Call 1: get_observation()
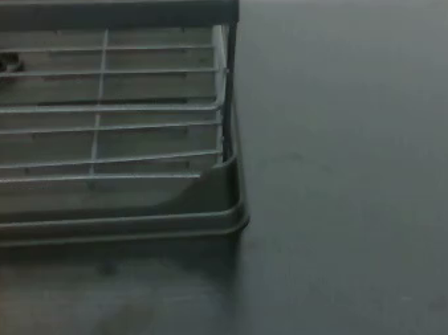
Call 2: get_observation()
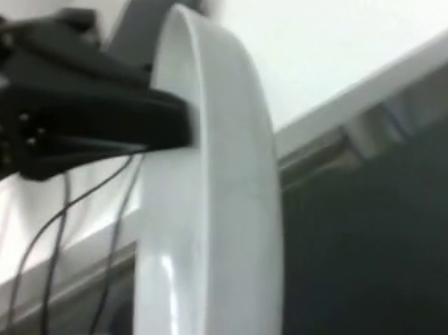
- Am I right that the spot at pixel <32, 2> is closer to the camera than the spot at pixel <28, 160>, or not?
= No.
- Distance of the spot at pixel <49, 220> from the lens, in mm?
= 882
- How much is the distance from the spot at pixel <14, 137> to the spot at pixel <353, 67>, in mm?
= 626
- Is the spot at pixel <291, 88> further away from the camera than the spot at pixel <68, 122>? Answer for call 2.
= Yes.
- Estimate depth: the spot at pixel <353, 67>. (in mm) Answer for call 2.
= 895
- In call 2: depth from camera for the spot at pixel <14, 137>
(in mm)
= 319
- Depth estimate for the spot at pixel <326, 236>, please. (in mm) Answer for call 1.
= 435
